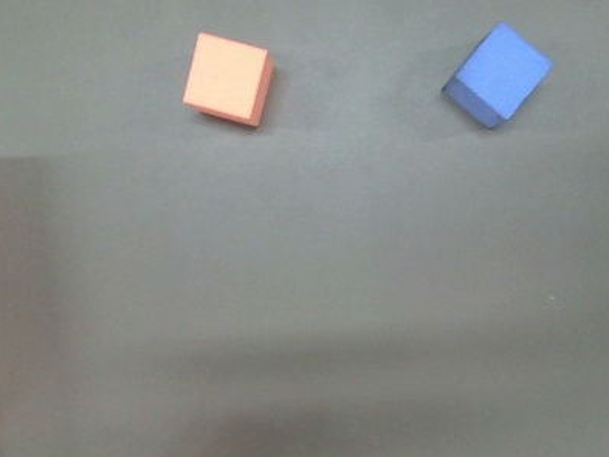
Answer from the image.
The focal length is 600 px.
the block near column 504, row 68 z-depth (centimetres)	49.7
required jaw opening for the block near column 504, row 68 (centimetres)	7.4
